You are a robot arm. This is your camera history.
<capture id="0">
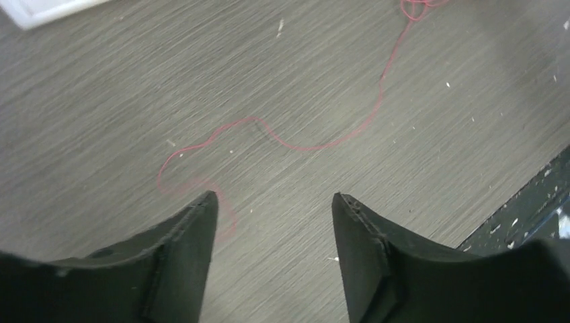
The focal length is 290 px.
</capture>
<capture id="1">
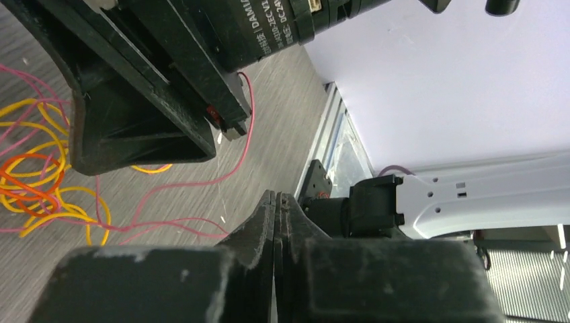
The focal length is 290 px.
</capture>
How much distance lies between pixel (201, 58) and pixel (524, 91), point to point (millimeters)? 623 mm
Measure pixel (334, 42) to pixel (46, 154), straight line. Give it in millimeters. 497 mm
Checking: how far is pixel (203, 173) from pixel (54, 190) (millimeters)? 123 mm
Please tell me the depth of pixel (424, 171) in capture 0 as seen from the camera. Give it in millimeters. 391 mm
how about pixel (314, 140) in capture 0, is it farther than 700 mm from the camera No
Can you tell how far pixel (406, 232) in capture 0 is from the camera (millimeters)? 92 mm
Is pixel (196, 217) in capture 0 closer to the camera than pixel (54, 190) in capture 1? Yes
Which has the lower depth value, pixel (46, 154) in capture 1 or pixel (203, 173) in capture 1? Pixel (46, 154) in capture 1
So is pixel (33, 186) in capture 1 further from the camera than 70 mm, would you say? Yes
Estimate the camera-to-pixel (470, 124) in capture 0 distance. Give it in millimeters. 405 mm
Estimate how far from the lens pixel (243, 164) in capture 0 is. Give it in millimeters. 343 mm
